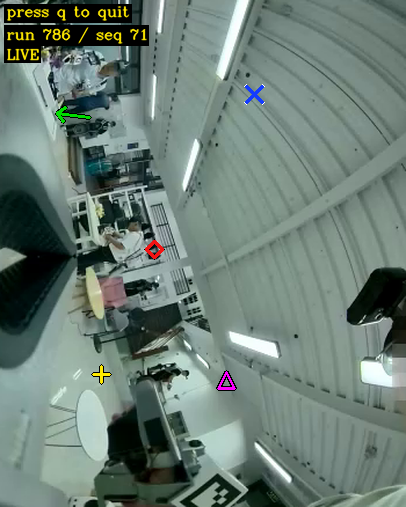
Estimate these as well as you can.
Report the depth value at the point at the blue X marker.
Looks like 1.58 m.

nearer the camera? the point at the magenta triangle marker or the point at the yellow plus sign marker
The point at the yellow plus sign marker is in front.

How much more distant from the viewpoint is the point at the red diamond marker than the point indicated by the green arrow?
My estimate is 2.70 m.

